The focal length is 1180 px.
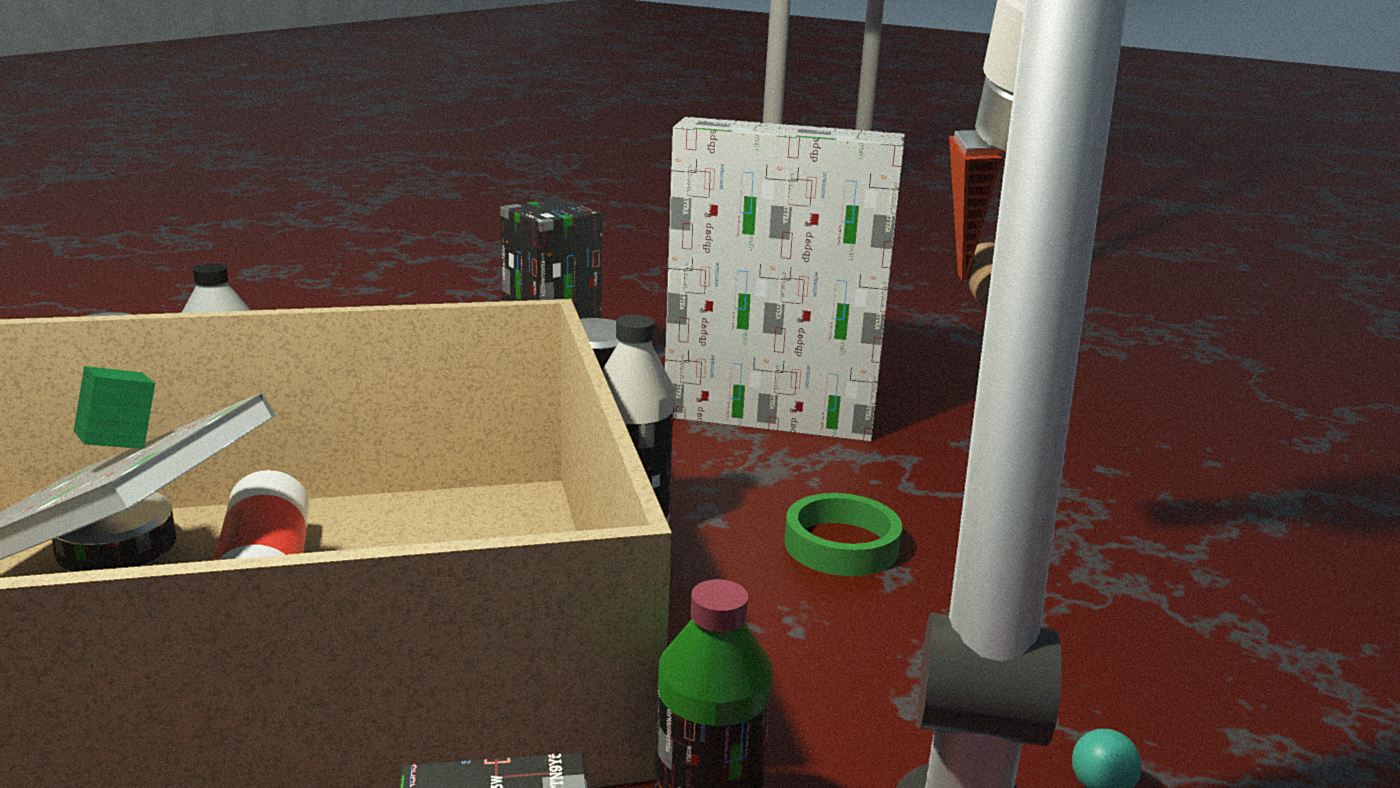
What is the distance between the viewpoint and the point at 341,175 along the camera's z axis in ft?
6.89

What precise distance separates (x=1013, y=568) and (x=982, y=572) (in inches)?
0.61

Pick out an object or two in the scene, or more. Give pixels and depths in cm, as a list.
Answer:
- ball (1106,760): 69.6 cm
- block (114,407): 80.3 cm

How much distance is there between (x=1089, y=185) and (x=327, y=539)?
0.66 meters

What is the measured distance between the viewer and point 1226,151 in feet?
8.76

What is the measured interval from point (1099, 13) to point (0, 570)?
0.84 meters

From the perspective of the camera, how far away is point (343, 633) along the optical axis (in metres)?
0.62

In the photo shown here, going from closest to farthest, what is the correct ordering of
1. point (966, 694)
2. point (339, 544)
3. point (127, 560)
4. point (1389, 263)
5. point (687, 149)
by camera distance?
1. point (966, 694)
2. point (127, 560)
3. point (339, 544)
4. point (687, 149)
5. point (1389, 263)

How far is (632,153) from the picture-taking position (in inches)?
93.62

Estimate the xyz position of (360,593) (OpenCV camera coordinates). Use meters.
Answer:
(-0.177, 0.104, 0.617)

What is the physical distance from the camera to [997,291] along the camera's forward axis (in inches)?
22.81

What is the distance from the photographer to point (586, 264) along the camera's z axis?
1.19m

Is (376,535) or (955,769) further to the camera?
(376,535)

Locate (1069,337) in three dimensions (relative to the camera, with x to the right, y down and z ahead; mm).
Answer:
(179, -27, 572)

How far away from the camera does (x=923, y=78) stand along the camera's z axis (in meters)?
3.55

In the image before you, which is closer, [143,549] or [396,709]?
[396,709]

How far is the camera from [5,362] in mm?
905

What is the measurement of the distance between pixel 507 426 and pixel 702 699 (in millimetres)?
459
